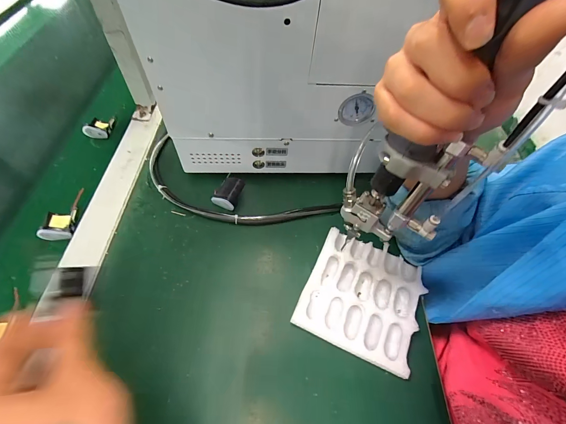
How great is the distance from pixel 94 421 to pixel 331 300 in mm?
236

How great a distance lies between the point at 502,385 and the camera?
0.829ft

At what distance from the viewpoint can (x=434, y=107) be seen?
6.17 inches

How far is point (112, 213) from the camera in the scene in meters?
0.390

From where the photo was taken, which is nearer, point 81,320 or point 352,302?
point 81,320

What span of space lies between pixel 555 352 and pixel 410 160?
0.584ft

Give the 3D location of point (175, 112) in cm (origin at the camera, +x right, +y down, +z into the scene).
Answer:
(-12.7, -11.7, 32.2)

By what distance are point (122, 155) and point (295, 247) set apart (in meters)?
0.318

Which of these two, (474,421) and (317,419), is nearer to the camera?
(474,421)

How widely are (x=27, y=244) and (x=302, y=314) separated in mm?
372

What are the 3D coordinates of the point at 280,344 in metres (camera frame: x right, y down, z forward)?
(-0.003, 0.145, 0.304)

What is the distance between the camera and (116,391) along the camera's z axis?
183 mm

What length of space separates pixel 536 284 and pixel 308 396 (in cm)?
22.6

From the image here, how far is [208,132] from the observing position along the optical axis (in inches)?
13.80

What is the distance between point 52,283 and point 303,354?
241mm

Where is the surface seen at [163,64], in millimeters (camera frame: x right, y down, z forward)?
(-120, -147, 273)

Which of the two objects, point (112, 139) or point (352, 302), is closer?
point (352, 302)

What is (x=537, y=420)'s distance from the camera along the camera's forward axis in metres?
0.209

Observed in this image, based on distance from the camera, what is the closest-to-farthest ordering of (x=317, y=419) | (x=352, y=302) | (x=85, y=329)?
1. (x=85, y=329)
2. (x=317, y=419)
3. (x=352, y=302)

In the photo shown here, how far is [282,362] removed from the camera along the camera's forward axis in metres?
0.296

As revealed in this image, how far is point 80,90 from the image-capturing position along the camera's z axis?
721 millimetres

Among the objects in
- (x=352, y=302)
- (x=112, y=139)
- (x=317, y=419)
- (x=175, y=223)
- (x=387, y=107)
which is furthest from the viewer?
(x=112, y=139)

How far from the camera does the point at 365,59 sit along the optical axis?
0.276 metres
